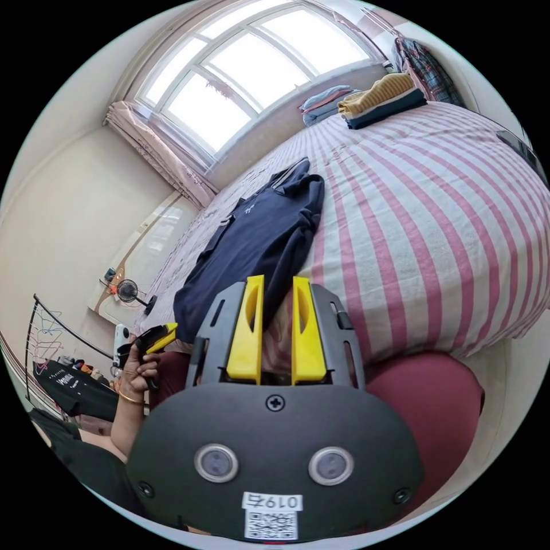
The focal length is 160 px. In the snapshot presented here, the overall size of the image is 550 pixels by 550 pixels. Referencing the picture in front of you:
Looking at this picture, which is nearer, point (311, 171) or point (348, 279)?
point (348, 279)

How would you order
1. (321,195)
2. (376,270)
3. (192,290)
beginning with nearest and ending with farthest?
1. (376,270)
2. (321,195)
3. (192,290)

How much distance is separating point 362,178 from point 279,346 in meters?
0.37

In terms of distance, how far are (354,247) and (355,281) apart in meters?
0.05

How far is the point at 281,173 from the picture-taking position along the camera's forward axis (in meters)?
0.68

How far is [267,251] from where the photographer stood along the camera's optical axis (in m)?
0.27

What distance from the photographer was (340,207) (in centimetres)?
28.0

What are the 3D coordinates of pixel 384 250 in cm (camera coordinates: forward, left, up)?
(17.1, -13.3, 3.7)

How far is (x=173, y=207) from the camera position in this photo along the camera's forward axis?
91.13 inches

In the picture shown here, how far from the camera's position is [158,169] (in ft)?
6.64

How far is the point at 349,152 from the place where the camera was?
391 mm

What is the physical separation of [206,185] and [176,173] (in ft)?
2.02

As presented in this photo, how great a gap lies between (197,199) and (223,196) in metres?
1.01

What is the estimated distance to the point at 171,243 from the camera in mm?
2170

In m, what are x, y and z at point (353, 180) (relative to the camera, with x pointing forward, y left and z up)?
(0.298, -0.173, 0.222)

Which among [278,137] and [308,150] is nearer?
[308,150]

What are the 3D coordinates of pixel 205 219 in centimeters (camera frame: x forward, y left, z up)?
(171.3, 83.7, 70.5)

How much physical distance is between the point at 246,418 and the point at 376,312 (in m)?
0.17

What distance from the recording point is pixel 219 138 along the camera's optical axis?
2.08m

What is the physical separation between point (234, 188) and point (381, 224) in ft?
6.20

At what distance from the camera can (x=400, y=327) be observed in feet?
0.47

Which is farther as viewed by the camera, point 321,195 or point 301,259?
point 321,195

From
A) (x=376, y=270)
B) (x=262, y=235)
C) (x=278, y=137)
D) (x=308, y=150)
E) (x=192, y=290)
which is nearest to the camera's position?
(x=376, y=270)
